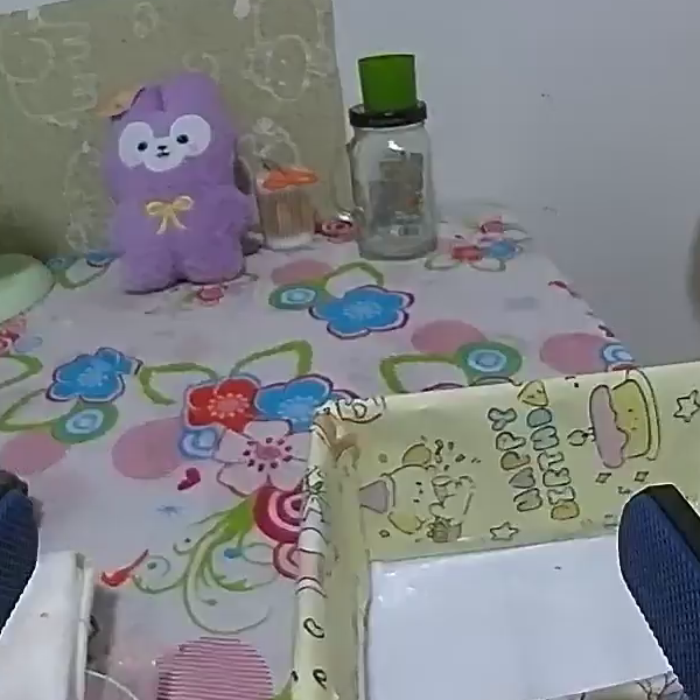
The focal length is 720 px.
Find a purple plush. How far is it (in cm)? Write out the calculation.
Location: (179, 222)
Edges: (108, 189), (233, 173)
Size in pixels = sqrt((233 - 108)^2 + (189 - 173)^2) = 126 px
True size: about 12.3 cm
Depth = focal length * true size / size in pixels = 720 * 12.3 / 126 = 70.3 cm
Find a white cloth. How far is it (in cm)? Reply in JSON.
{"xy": [29, 691], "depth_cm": 22.9}
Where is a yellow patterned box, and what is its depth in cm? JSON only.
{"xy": [496, 464], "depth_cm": 28.9}
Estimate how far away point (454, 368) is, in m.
0.487
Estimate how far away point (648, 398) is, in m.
0.280
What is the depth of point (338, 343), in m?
0.535
